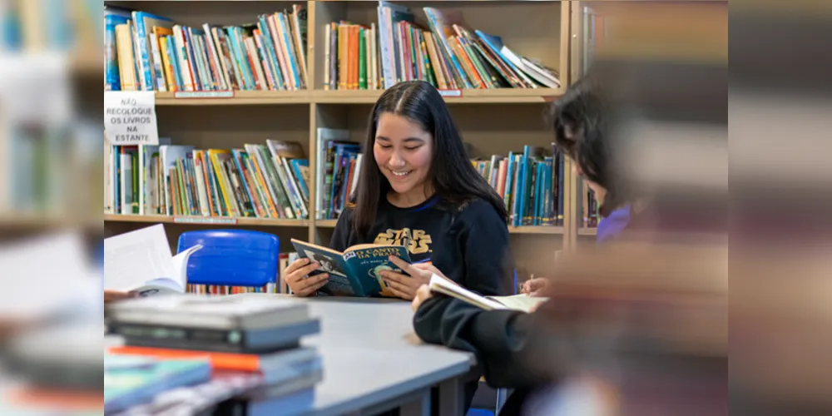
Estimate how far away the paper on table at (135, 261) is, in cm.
176.2
